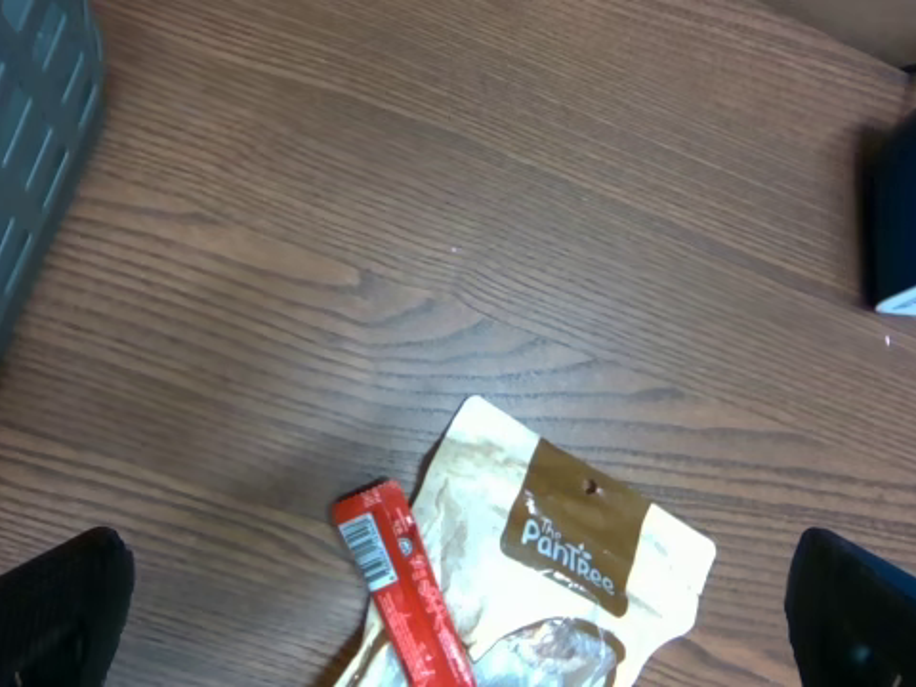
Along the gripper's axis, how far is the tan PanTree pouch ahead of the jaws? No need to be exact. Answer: Around 0.14 metres
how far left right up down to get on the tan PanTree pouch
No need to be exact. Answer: Right by 0.06 metres / down by 0.15 metres
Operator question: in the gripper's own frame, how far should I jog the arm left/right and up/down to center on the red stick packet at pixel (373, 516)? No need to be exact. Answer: Left by 0.03 metres / down by 0.12 metres
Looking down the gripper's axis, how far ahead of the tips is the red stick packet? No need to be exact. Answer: Around 0.15 metres
